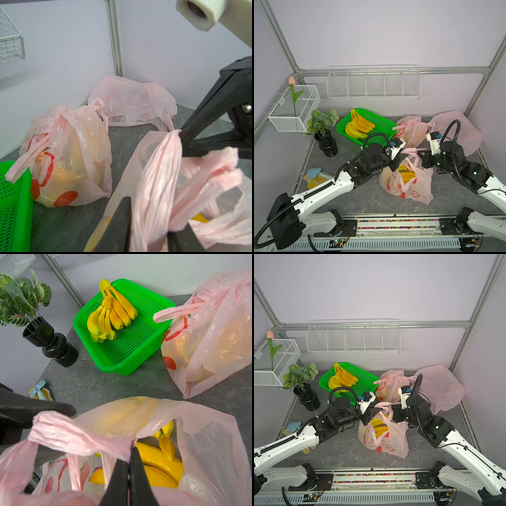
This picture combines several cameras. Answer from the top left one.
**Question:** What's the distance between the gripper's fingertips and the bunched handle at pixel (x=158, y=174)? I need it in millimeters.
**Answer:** Straight-line range from the fingertips to the bunched handle at pixel (x=158, y=174): 31 mm.

